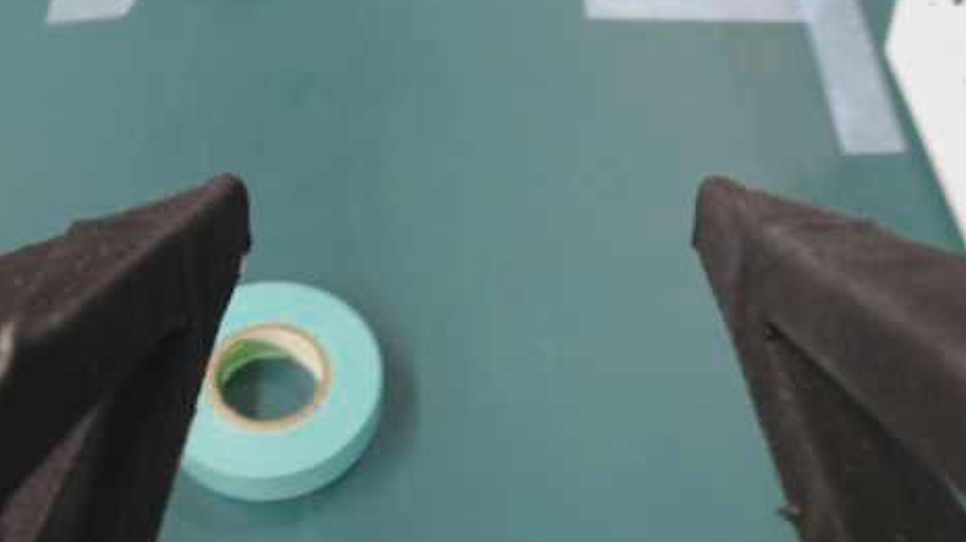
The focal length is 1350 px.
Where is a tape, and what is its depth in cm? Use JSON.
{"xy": [235, 455], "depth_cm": 30.3}
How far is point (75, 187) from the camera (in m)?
0.369
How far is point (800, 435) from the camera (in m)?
0.126
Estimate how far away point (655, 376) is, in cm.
33.5
